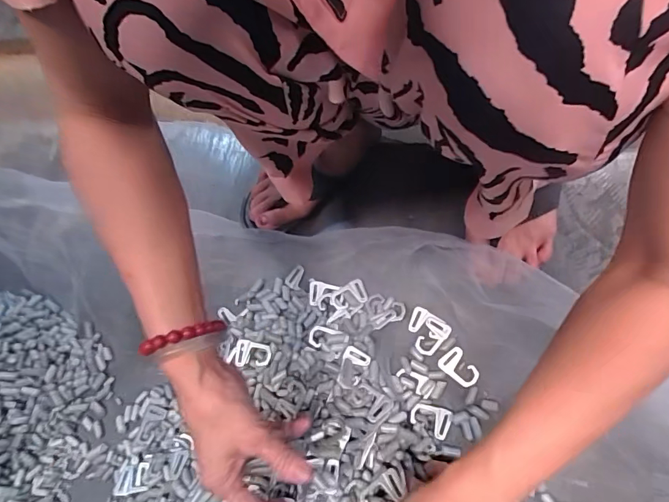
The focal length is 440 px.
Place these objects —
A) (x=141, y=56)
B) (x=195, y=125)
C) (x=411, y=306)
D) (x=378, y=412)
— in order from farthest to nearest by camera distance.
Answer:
(x=195, y=125), (x=411, y=306), (x=378, y=412), (x=141, y=56)

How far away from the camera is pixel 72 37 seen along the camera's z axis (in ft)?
0.92

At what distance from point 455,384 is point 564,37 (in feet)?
1.27

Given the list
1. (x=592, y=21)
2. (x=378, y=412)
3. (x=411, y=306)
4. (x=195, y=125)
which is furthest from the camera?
(x=195, y=125)

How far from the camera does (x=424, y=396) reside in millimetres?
466

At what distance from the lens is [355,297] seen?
0.52 m

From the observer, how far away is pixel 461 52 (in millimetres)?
163

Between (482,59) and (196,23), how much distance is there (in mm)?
130

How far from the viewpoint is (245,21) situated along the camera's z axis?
0.22 m

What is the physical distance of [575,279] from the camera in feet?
1.59

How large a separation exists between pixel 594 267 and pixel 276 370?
38.1 cm

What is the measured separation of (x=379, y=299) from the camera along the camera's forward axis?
1.699 ft

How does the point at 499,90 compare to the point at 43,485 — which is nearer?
the point at 499,90

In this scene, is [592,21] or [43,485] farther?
[43,485]

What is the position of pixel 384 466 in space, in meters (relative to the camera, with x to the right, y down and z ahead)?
(0.048, 0.205, 0.417)

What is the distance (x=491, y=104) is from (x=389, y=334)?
0.37m

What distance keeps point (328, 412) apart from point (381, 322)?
0.371ft

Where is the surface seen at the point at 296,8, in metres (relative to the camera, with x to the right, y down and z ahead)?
(-0.018, -0.119, 0.218)

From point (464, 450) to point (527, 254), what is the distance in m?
0.22

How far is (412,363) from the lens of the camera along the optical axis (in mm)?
479

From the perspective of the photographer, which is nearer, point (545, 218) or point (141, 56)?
point (141, 56)

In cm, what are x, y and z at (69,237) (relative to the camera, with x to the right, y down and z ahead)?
(-34.4, -1.7, 60.2)

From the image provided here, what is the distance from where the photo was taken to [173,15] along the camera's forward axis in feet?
0.66
